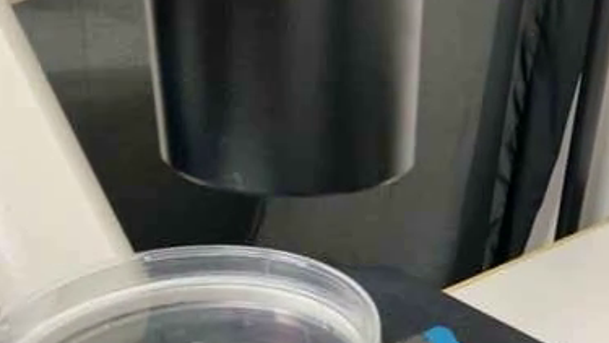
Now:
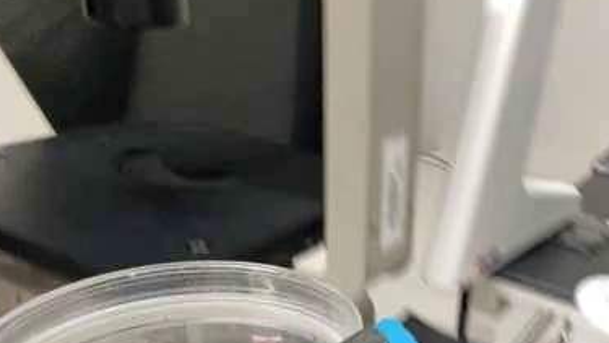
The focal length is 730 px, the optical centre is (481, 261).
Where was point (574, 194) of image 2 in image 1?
out of view
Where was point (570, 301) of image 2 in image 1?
out of view
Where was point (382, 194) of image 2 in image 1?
out of view
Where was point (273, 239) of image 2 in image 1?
out of view
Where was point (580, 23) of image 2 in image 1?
out of view
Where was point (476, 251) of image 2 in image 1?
out of view
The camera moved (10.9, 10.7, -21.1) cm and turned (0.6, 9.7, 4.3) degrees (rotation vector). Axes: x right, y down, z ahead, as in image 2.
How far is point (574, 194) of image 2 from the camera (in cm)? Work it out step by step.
In image 1: out of view, so can't triangulate
Estimated depth ≈ 44.7 cm
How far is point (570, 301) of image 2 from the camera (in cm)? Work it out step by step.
In image 1: out of view, so can't triangulate
Estimated depth ≈ 35.1 cm
